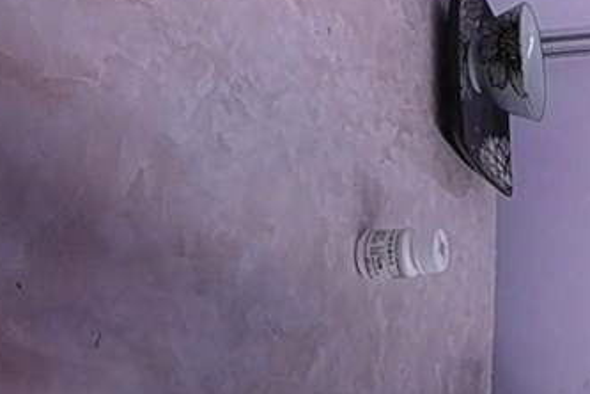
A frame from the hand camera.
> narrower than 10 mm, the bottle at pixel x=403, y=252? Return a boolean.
False
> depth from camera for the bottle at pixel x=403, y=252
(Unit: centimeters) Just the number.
36.4
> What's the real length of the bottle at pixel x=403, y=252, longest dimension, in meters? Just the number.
0.056
